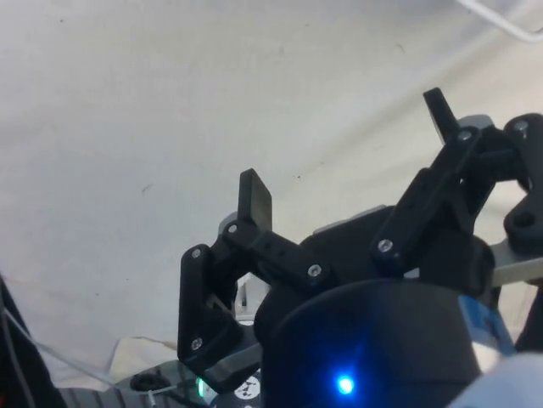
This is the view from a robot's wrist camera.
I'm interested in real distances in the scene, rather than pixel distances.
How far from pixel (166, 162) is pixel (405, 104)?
Pixel (166, 162) lies at a distance from pixel (405, 104) of about 29.6 cm.
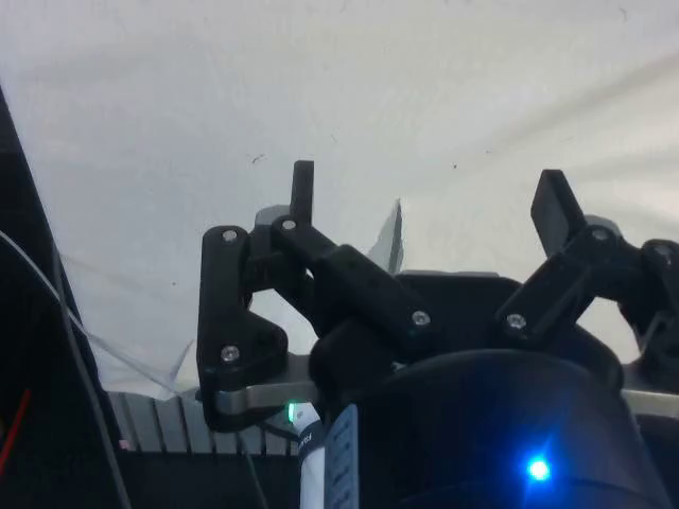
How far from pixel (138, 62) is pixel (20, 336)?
Pixel (138, 62) lies at a distance from pixel (20, 336) of about 73.5 cm.
